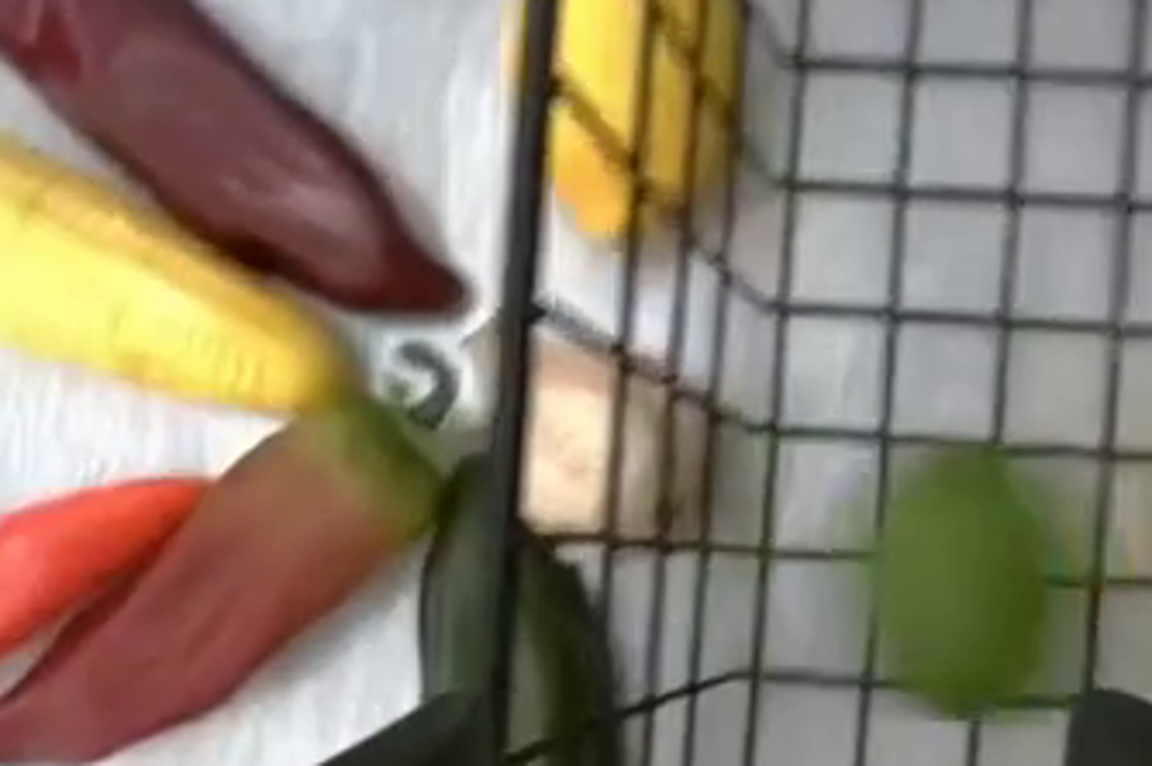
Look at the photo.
The side of the image the small round green fruit at pixel (964, 577) must move toward to reach the dark red pepper is the left.
Looking at the image, the dark red pepper is positioned relative to the dark purple eggplant in this vertical direction: down.
In image terms, the vertical direction the dark purple eggplant must move to reach the small round green fruit at pixel (964, 577) is down.
the on-screen vertical direction for getting the yellow corn cob to the small round green fruit at pixel (964, 577) is down
